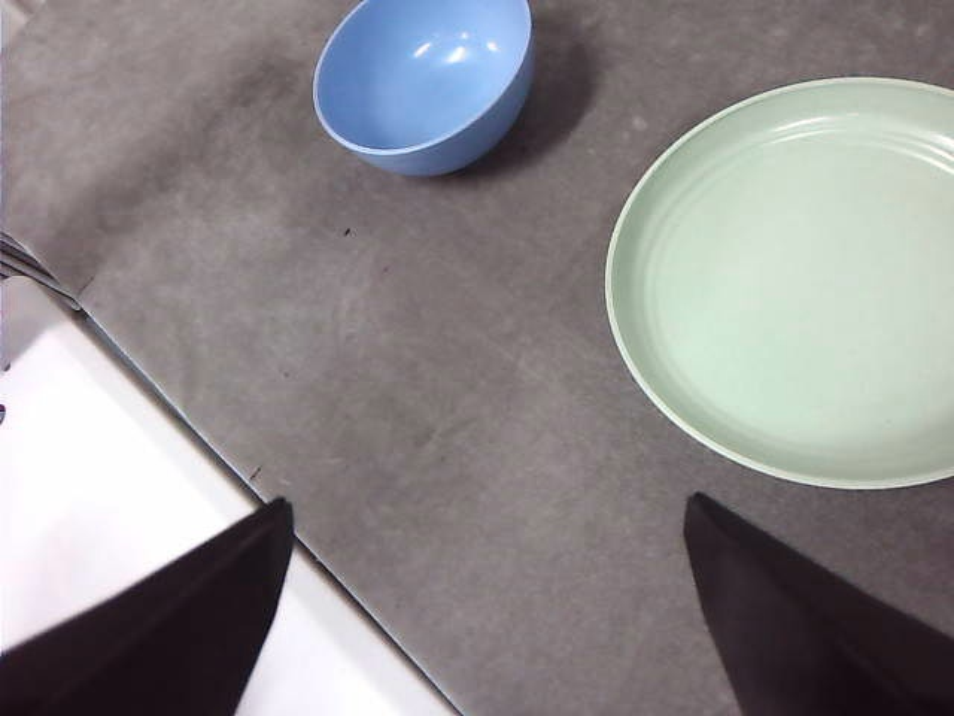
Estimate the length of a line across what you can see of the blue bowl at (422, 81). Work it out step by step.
Physical span ≈ 13.3 cm
Edge pixels: (313, 88), (528, 88)
Span in the image = 528 - 313 = 215 px
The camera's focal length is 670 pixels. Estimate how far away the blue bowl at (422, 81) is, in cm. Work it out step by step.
Distance from the camera = focal length × physical span / span in the image = 670 × 13.3 / 215 = 41.4 cm
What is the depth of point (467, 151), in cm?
37.9
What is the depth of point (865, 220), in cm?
32.1
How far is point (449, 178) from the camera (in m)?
0.419
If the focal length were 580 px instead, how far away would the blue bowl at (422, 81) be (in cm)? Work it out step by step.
Distance from the camera = focal length × physical span / span in the image = 580 × 13.3 / 215 = 35.9 cm
